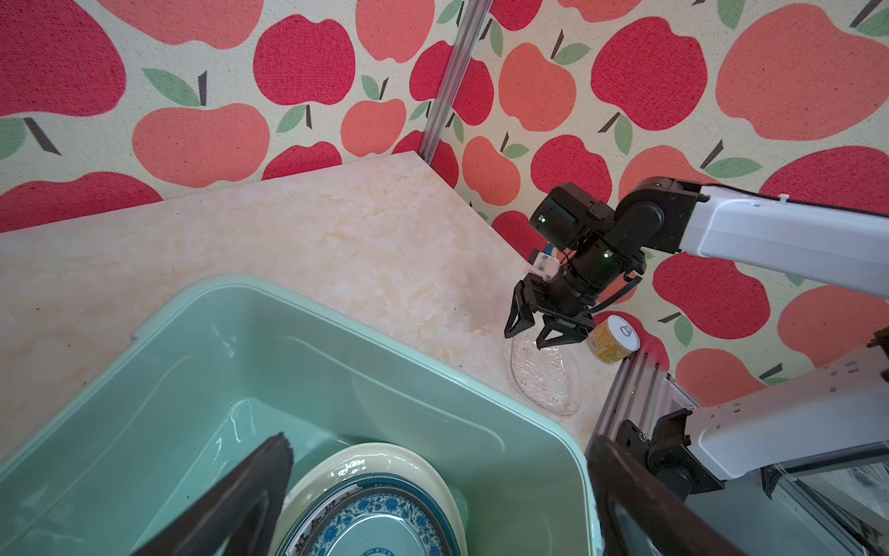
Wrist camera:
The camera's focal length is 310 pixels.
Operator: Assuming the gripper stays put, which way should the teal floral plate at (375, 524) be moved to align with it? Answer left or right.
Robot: Right
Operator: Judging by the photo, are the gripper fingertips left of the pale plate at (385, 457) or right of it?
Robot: Right
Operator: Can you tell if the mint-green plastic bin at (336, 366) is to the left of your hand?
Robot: Yes
